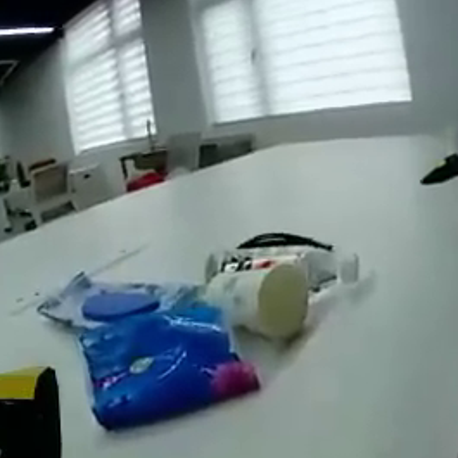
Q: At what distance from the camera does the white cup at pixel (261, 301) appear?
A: About 30.8 centimetres
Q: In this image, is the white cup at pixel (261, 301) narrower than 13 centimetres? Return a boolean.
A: True
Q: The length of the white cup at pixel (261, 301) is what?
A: About 9.9 centimetres
